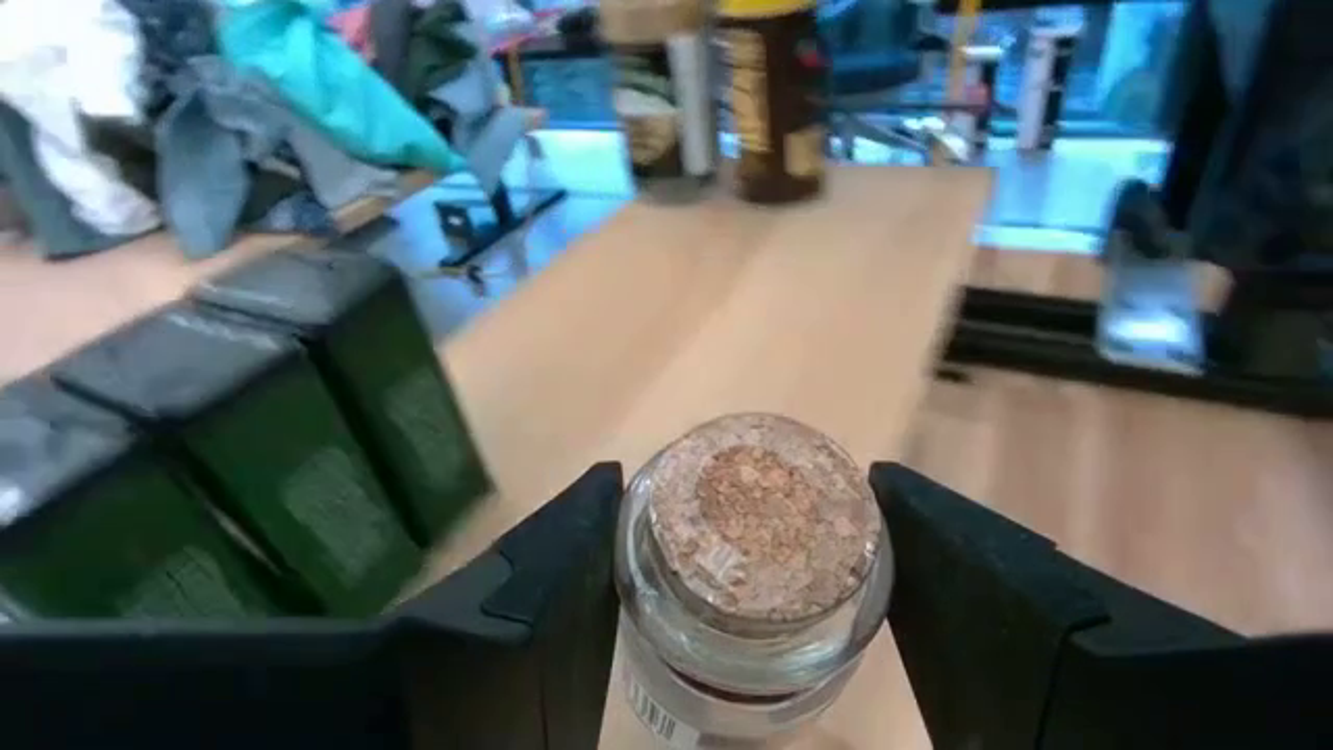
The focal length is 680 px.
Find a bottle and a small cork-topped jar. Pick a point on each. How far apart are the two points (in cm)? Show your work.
Bottle: at (761, 101), depth ≈ 32.7 cm
Small cork-topped jar: at (752, 544), depth ≈ 8.2 cm
Difference across the image ≈ 16.0 cm
Depth difference = 32.7 - 8.2 = 24.5 cm
Distance = √(difference across the image² + depth difference²) = √(16.0² + 24.5²) = 29.3 cm
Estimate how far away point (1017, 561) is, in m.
0.070
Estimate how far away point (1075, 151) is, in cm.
277.0
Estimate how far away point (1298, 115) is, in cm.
31.9
